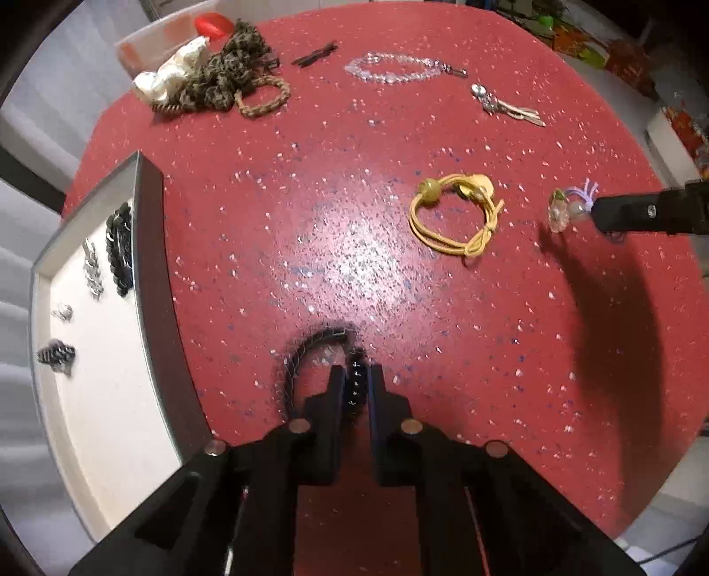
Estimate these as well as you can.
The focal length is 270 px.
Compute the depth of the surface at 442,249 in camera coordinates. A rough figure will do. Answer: 14 cm
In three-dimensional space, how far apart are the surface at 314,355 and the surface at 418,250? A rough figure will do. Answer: 8 cm
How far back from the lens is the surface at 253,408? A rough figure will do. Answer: 13 cm
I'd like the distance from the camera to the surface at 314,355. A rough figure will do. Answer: 13 cm
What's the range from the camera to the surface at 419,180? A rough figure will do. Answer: 15 cm
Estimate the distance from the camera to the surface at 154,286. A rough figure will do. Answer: 12 cm
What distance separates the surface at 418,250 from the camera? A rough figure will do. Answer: 14 cm
